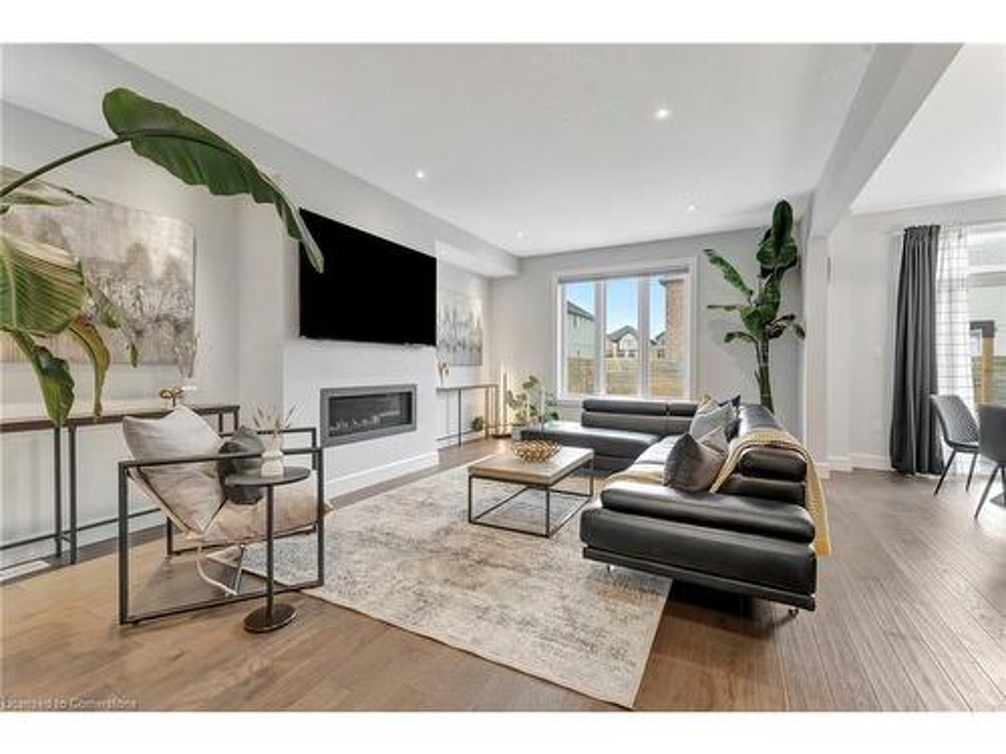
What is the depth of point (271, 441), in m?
2.062
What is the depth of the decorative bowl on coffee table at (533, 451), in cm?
325.4
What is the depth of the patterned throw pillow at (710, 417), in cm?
290.3
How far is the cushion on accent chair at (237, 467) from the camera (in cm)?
218.0
